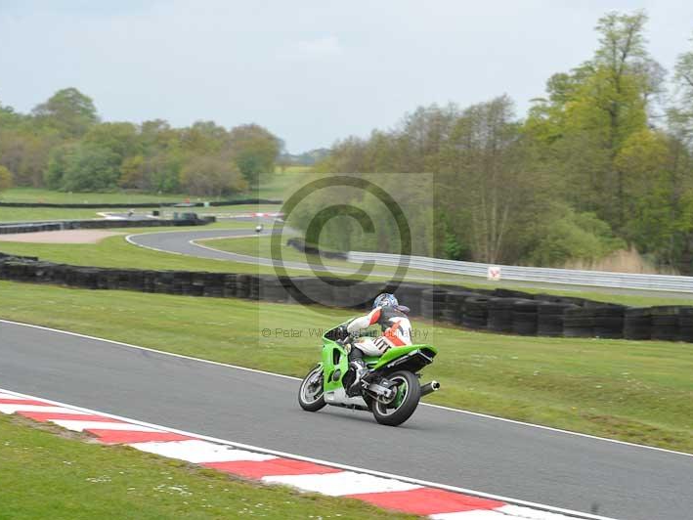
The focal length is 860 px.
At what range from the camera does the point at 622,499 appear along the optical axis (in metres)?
6.97

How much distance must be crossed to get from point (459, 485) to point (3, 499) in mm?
3596

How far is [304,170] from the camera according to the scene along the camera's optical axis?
67498 millimetres

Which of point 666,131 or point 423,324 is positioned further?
point 666,131

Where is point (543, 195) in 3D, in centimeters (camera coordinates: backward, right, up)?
(-4401, 1008, 327)

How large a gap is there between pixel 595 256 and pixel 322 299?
2732 cm

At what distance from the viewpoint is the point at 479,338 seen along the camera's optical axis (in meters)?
17.7

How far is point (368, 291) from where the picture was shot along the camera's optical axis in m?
22.3

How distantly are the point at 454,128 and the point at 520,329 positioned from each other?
28.1 m

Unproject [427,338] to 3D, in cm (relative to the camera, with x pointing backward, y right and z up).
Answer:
(-1761, 166, -161)

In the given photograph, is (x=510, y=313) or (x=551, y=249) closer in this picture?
(x=510, y=313)

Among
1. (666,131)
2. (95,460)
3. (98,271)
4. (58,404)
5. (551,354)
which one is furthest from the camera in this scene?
(666,131)

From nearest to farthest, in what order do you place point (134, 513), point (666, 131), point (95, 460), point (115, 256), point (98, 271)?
point (134, 513)
point (95, 460)
point (98, 271)
point (115, 256)
point (666, 131)

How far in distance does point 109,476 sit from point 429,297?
1429cm

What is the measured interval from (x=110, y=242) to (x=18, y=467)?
46.1 metres

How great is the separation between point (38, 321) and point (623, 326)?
1242 centimetres

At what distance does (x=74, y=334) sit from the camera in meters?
17.0

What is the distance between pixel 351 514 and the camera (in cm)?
610

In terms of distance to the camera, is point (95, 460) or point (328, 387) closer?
point (95, 460)

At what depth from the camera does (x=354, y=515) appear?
608 cm

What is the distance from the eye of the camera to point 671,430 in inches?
409

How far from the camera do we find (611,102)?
5688 cm

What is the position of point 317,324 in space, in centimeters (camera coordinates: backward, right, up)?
(-1936, -66, -144)
